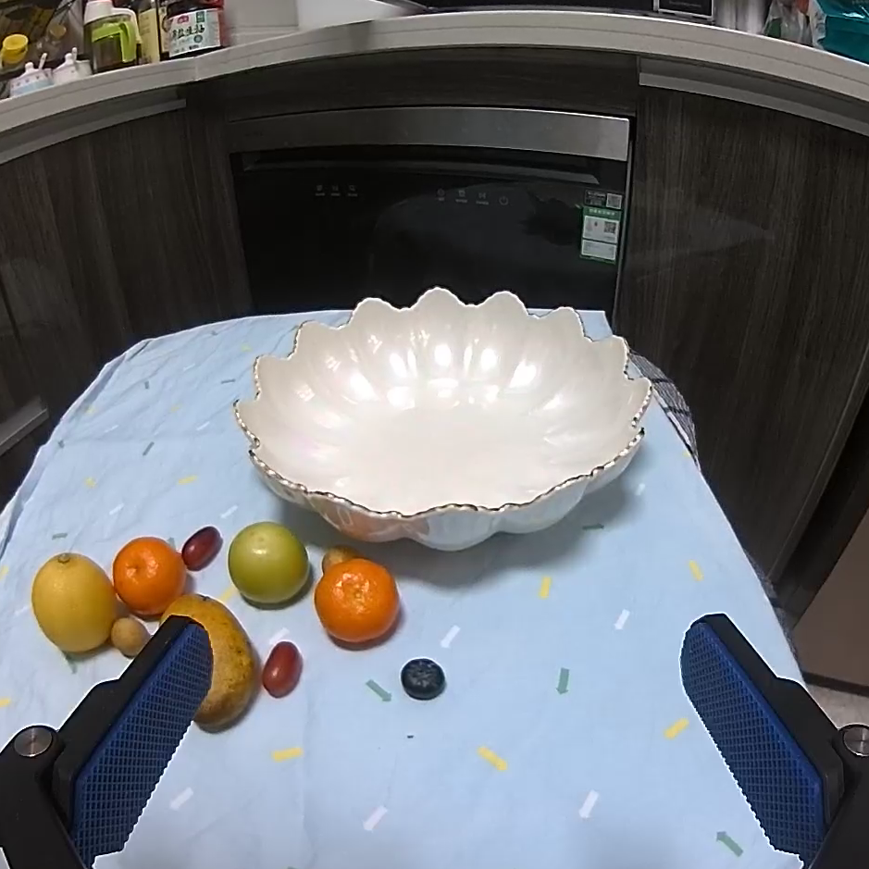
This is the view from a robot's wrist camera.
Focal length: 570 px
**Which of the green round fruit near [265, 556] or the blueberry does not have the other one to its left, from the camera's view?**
the green round fruit

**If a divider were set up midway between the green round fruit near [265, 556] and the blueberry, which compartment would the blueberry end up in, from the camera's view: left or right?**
right

